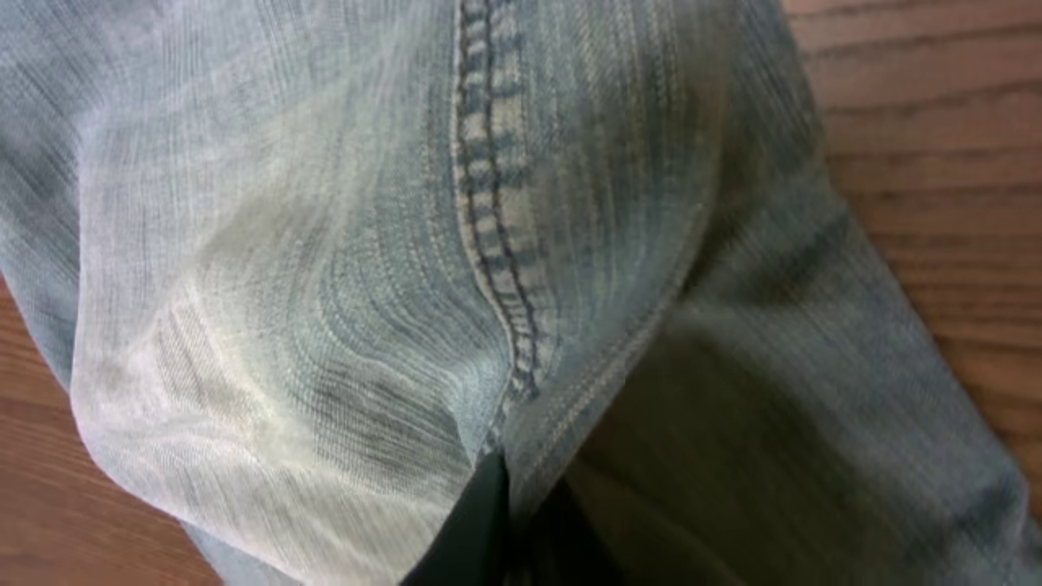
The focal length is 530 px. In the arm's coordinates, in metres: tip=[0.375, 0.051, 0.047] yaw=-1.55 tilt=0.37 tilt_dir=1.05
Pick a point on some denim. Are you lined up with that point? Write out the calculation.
Denim: at (277, 277)
Where the gripper would land: (574, 382)
Error right in the image ≈ -0.083 m
Error up in the image ≈ 0.025 m
Image right, in the arm's axes = (cos(yaw), sin(yaw)) = (cos(-1.55), sin(-1.55)) = (0.021, -1.000)
Image up, in the arm's axes = (-sin(yaw), cos(yaw)) = (1.000, 0.021)
Move = error right * image right + error up * image up = -0.083 * (0.021, -1.000) + 0.025 * (1.000, 0.021) = (0.023, 0.084) m
Target = tip + move = (0.375, 0.051) + (0.023, 0.084) = (0.398, 0.135) m
Length of the move = sqrt(0.023^2 + 0.084^2) = 0.087 m
Lined up (within 0.02 m)? 0.087 >= 0.02, so no
